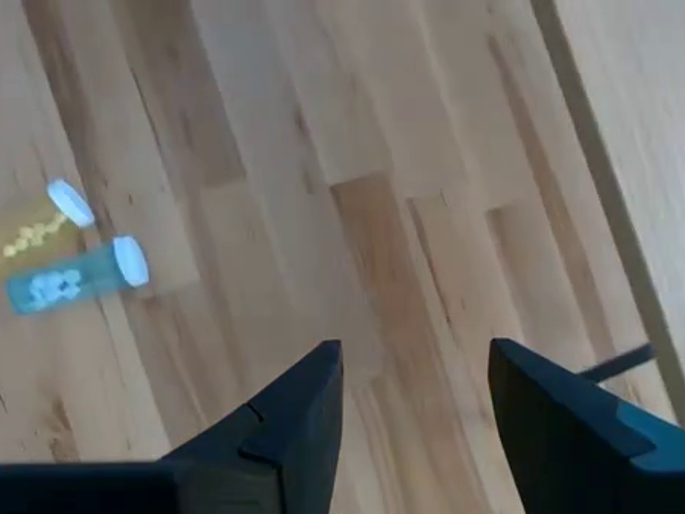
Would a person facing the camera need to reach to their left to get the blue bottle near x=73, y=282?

No.

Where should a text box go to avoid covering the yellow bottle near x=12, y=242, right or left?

Right.

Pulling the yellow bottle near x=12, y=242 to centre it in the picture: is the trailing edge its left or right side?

Left.

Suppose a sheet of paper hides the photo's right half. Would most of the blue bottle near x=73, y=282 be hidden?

No.

